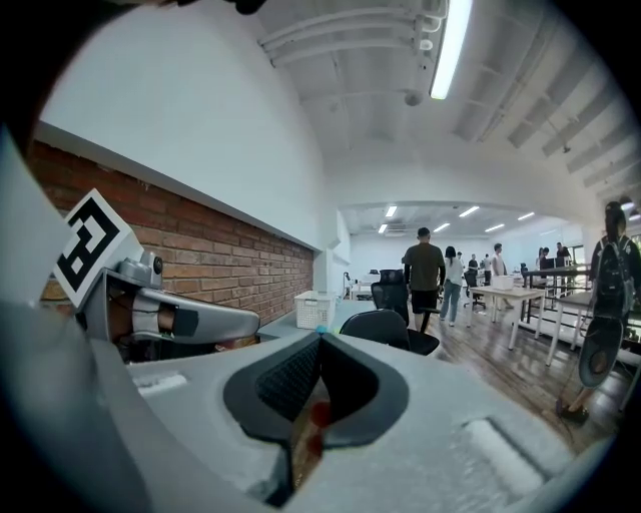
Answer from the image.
Query: For the point at (209, 279) and the point at (332, 221), whose distance to the camera is larger? Answer in JSON.
Result: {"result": "point at (332, 221)"}
Query: So how far away from us is the point at (335, 126) in this picture in metres? Answer in JSON.
Result: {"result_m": 1.75}
Query: Report the depth value at the point at (336, 176). (Unit: metres) Answer in JSON.
Result: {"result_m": 2.22}
Query: What distance is the point at (375, 169) from the camera at in metres? Answer in JSON.
Result: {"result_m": 2.09}
Query: Estimate how far from the lens the point at (341, 172) is. (Unit: metres) Answer in JSON.
Result: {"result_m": 2.21}
